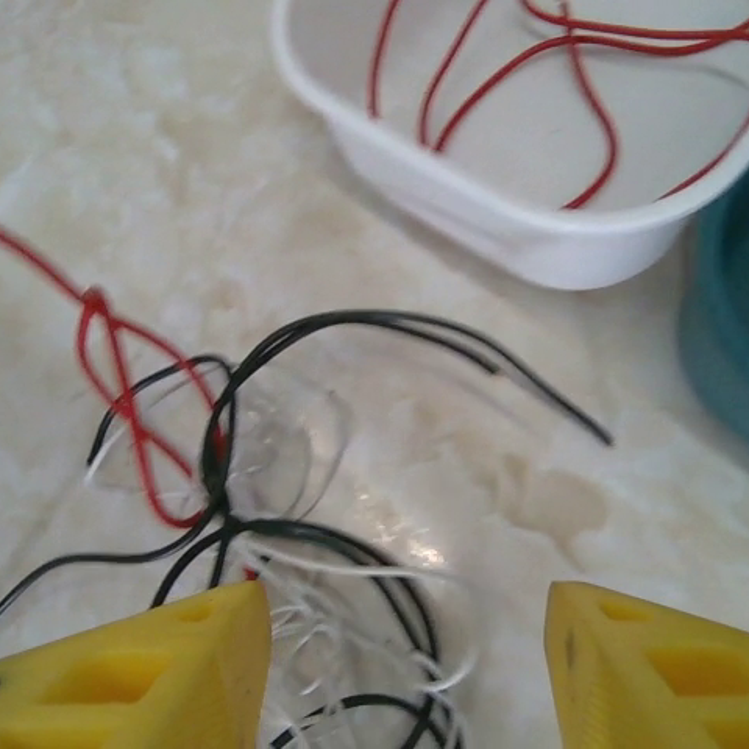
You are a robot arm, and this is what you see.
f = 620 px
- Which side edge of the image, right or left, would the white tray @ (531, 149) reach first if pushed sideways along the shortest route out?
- right
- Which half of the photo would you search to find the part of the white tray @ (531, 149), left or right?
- right
